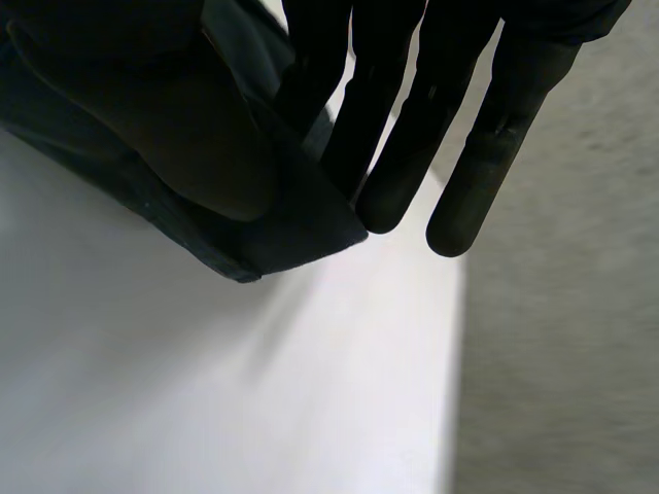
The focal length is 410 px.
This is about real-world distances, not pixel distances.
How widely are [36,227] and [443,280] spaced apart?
395 mm

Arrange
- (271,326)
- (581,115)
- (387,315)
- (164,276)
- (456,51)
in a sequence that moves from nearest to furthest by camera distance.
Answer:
(456,51), (164,276), (271,326), (387,315), (581,115)

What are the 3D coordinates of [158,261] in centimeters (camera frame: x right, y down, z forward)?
(-8.2, 0.9, 19.7)

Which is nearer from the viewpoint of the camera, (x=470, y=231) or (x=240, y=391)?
(x=470, y=231)

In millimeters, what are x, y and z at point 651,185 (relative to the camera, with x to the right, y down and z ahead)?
(462, -82, 570)

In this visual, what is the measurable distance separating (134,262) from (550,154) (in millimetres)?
601

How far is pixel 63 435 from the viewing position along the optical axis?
0.456 ft

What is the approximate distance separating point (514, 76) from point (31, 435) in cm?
18.5

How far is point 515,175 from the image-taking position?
62.4 cm

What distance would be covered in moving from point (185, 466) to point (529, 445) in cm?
93.1

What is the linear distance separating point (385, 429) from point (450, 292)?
0.759ft

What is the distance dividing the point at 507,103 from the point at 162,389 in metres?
0.17

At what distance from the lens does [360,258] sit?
344 millimetres

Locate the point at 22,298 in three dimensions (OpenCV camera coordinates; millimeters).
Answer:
(-112, 20, 148)

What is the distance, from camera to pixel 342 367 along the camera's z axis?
26.3 cm

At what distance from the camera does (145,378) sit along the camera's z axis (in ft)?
0.55

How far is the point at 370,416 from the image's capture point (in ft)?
0.86

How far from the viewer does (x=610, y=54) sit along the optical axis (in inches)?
20.36

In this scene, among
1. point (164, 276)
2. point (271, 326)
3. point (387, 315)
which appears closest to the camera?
point (164, 276)

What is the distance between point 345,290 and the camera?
0.30 meters

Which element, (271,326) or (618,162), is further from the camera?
(618,162)

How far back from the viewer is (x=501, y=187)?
2.099 ft
